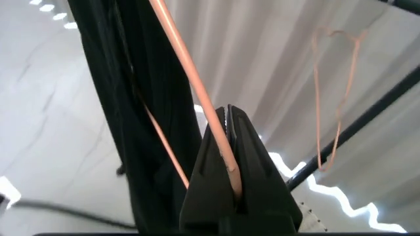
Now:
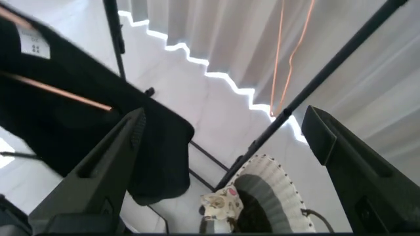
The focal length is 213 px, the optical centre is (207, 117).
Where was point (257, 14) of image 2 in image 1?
[272, 55]
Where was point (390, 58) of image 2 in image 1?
[411, 94]
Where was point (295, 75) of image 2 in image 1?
[312, 111]
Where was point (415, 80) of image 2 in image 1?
out of view
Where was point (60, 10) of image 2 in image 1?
[79, 54]
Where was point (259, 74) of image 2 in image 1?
[274, 111]
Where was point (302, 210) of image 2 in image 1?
out of view
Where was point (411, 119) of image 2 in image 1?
out of view
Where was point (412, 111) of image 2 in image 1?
out of view
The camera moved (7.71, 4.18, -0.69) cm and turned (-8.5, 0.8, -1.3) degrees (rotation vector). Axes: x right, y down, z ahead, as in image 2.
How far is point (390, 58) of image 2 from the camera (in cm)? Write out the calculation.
In image 1: (411, 94)
Lens distortion: too large to triangulate
Depth ~ 81.1 cm
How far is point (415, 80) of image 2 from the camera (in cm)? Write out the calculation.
In image 1: out of view, so can't triangulate
Depth ~ 80.8 cm
